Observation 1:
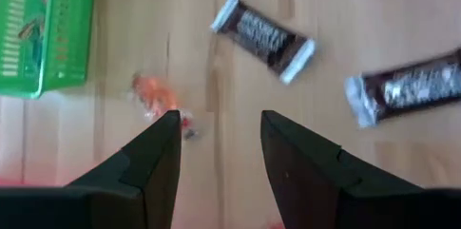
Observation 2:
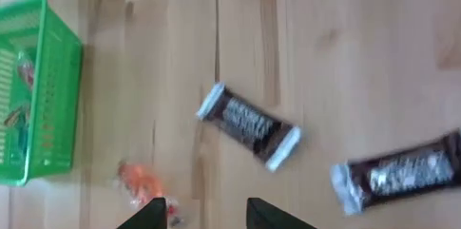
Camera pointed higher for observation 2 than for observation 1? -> yes
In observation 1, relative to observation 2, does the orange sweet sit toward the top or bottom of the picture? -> top
